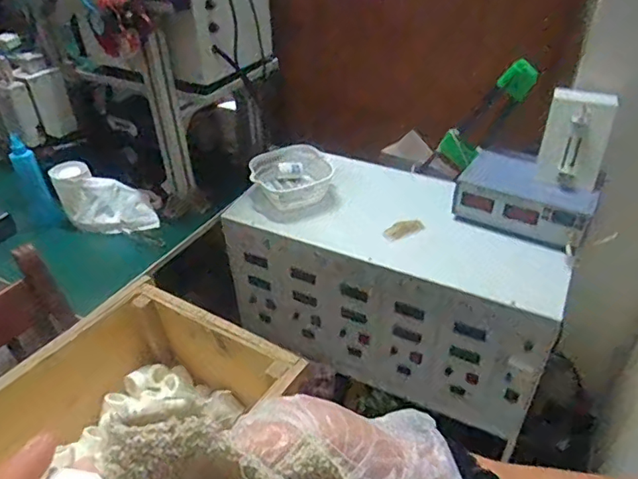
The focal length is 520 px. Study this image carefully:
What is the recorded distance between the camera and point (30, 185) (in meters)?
1.121

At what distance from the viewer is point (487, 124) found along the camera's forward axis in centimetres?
121.3

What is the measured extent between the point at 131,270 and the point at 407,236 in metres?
0.625

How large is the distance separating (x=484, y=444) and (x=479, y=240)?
503mm

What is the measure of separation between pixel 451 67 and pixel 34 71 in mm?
926

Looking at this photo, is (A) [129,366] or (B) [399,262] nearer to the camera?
(A) [129,366]

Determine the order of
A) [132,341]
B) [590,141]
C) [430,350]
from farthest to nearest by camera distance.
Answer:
[430,350] > [590,141] > [132,341]

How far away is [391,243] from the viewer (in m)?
1.072

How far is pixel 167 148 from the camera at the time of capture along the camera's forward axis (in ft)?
3.713

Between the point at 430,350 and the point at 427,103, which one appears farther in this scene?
the point at 427,103

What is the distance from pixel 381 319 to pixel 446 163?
1.453 feet

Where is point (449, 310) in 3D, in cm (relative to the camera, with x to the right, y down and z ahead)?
(25.3, 13.7, 100.4)

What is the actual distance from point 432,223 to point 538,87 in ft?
1.188

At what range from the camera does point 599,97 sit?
99.0 cm

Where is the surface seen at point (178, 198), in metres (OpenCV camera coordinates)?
(-0.324, -0.094, 1.198)

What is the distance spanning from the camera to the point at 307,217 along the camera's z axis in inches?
45.18

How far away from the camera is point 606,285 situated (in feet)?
3.934

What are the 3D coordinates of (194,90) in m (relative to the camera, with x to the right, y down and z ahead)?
(-0.254, -0.303, 1.057)

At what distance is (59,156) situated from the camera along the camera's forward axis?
47.34 inches

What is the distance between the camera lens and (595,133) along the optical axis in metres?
0.985

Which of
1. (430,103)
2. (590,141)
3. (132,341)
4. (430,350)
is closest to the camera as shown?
(132,341)

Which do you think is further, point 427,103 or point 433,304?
point 427,103

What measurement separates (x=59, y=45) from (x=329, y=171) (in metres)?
0.671
